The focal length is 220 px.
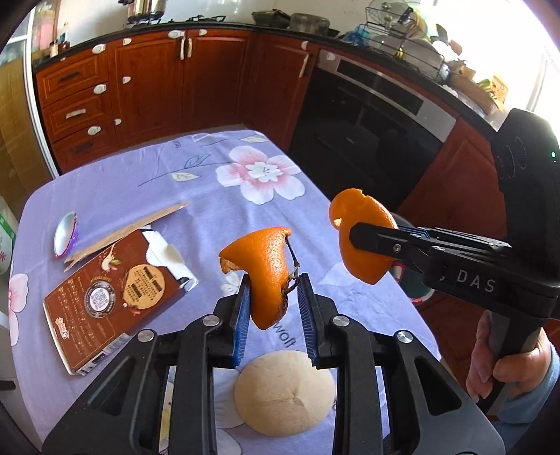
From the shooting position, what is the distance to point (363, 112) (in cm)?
63.4

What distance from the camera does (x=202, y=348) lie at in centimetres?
6.2

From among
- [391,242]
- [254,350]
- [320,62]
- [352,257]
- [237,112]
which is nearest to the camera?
[391,242]

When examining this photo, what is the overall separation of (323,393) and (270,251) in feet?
0.506

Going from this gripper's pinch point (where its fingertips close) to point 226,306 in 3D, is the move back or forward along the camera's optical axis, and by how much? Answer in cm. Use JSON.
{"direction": "back", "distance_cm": 3.8}

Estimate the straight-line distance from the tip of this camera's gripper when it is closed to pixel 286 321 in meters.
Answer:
0.118

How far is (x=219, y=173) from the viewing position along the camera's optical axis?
356mm

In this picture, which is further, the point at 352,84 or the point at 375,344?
the point at 352,84

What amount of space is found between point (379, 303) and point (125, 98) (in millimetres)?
1297

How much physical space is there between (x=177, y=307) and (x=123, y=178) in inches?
10.03

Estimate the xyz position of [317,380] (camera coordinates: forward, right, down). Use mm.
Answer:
(161, 42, 144)

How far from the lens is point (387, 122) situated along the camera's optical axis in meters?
0.577

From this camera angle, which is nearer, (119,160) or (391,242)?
(391,242)

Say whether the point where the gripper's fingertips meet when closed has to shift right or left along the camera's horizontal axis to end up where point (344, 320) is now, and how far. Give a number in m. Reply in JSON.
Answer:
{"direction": "right", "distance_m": 0.028}

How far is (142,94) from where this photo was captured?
31.94 inches

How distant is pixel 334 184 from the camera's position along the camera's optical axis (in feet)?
2.940

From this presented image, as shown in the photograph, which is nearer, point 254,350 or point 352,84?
point 254,350

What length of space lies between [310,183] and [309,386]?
12.91 inches

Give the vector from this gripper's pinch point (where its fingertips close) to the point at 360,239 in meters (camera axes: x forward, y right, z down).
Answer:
(0.015, 0.063, -0.026)

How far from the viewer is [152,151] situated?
363 millimetres

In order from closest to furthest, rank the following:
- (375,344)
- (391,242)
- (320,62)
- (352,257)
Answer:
(375,344), (391,242), (352,257), (320,62)

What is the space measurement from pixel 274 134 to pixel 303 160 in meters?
0.256

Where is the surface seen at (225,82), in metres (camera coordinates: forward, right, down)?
(1.042, -0.282, -0.855)

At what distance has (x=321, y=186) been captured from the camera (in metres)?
0.972

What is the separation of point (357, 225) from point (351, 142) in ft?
2.335

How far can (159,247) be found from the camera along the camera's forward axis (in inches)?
9.11

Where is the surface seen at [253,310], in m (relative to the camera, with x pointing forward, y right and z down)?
(0.108, -0.011, 0.044)
